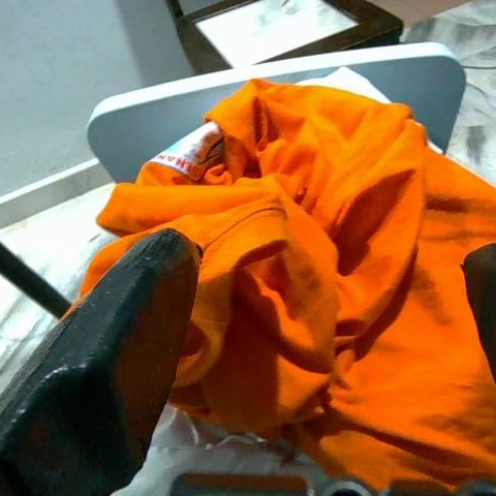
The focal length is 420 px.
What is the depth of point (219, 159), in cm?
29.4
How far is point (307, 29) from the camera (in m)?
0.859
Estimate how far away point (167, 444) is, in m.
0.240
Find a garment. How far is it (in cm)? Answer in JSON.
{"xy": [326, 257], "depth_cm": 21.4}
